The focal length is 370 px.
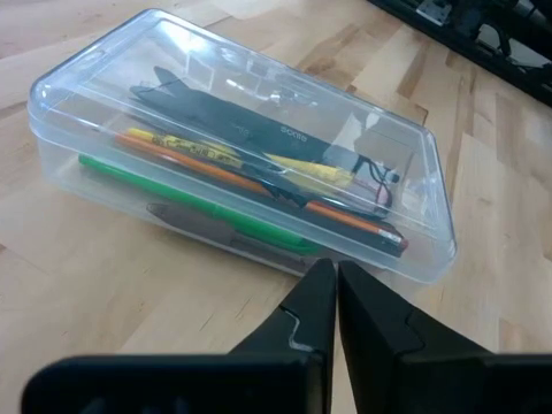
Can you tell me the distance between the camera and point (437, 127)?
16.65 inches

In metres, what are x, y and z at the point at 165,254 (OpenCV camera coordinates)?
(-0.059, 0.026, 0.204)

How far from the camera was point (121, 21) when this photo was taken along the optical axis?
0.355 metres

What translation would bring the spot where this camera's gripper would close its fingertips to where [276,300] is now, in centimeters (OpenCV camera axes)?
(-1.7, 3.1, 9.6)

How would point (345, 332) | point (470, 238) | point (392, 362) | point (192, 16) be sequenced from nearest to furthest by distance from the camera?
point (392, 362) → point (345, 332) → point (470, 238) → point (192, 16)

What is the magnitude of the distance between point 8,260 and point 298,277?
0.469 feet

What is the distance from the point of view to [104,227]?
20.4 cm

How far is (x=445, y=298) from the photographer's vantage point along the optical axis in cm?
24.2

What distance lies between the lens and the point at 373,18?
2.070 feet

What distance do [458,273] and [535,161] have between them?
0.960 ft

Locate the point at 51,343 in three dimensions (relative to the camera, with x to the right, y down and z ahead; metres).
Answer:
(-0.094, 0.057, 0.160)

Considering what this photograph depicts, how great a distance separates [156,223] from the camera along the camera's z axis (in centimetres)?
21.5

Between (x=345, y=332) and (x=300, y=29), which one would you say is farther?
(x=300, y=29)

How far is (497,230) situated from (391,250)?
7.43 inches

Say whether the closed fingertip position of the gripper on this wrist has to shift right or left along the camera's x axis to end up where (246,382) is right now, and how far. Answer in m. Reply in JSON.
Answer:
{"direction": "left", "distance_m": 0.021}

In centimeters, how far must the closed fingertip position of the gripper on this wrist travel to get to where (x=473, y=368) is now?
7.3

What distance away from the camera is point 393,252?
188mm

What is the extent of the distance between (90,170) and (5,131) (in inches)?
2.65

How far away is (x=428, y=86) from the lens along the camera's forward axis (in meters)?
0.499

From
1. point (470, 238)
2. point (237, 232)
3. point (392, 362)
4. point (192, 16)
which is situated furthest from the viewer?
point (192, 16)

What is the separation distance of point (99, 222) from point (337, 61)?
35.2 centimetres

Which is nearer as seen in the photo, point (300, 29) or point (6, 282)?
point (6, 282)

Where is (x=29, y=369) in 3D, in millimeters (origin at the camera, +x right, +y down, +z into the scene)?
(-97, 64, 152)

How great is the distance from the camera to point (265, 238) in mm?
212

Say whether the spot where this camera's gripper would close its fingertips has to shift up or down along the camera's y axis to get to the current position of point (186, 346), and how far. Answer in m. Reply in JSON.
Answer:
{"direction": "down", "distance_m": 0.045}

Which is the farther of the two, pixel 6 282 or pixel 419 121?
pixel 419 121
